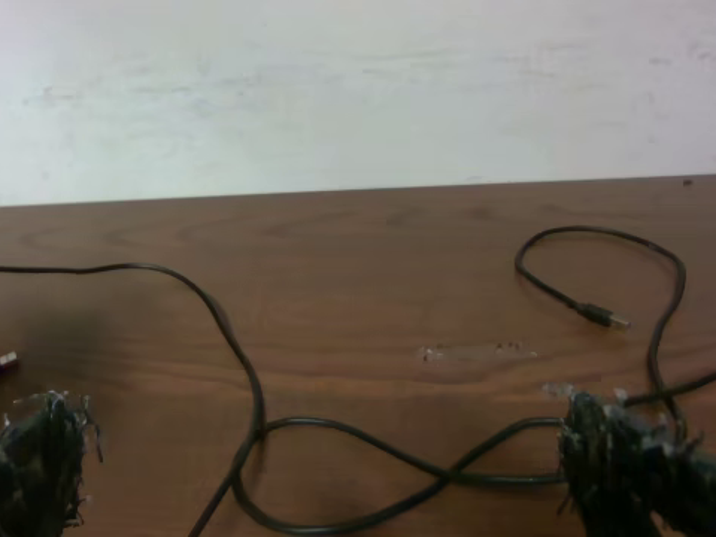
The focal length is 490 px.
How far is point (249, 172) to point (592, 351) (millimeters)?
423

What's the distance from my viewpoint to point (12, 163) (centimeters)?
59.9

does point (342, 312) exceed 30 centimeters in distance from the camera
Yep

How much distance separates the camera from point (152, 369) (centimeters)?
34.7

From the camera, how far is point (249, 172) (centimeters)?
59.4

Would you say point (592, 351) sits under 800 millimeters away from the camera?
Yep

